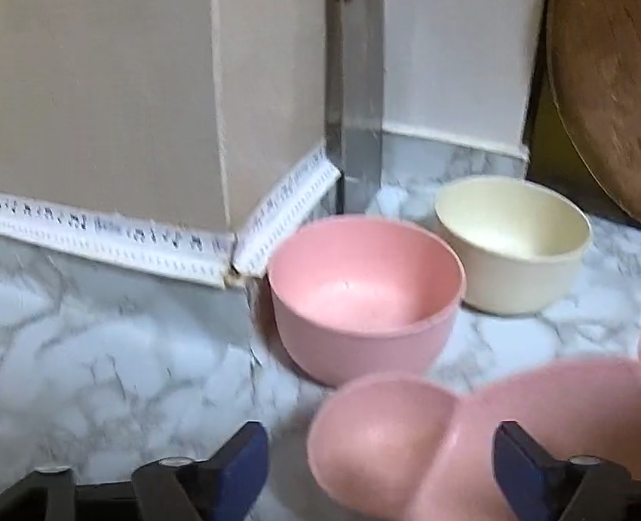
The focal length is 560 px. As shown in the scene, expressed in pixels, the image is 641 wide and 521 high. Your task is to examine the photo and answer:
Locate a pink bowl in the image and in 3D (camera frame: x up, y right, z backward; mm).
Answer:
(366, 301), at (-27, 31, -374)

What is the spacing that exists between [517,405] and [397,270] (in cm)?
14.8

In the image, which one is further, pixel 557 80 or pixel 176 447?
pixel 557 80

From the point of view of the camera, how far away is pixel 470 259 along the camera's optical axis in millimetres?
348

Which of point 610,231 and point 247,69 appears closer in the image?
point 247,69

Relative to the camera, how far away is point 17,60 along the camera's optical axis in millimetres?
300

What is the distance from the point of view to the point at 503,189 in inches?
16.38

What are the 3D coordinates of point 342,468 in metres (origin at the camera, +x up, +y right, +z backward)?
(-0.085, 0.008, -0.220)

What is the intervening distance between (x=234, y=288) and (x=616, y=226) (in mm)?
364

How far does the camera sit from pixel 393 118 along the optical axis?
49.8 cm

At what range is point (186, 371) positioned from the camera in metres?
0.332

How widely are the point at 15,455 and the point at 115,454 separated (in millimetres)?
64

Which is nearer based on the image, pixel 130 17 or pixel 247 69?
pixel 130 17

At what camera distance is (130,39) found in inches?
10.49

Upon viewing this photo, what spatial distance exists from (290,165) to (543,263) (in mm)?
177

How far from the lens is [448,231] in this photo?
0.354 meters

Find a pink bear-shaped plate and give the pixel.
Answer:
(567,408)

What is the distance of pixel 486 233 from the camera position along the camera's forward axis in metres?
0.432

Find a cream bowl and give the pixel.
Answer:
(510, 241)

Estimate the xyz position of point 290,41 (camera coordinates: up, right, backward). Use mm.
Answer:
(134, -20, -328)
